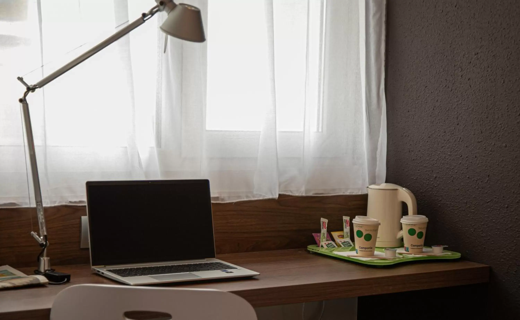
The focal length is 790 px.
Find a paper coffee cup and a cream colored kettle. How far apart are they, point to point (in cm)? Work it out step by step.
Paper coffee cup: at (365, 235), depth ≈ 203.3 cm
Cream colored kettle: at (389, 211), depth ≈ 219.4 cm
Offset in the image plane ≈ 10.2 cm
Depth offset = 219.4 − 203.3 = 16.1 cm
Total distance = √(offset in the image plane² + depth offset²) = √(10.2² + 16.1²) = 19.1 cm
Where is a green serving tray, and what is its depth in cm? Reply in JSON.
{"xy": [378, 261], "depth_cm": 196.9}
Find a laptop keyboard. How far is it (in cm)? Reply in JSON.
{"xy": [171, 268], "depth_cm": 188.0}
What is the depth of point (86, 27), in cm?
198.1
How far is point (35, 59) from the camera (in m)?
1.934
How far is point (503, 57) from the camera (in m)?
1.962
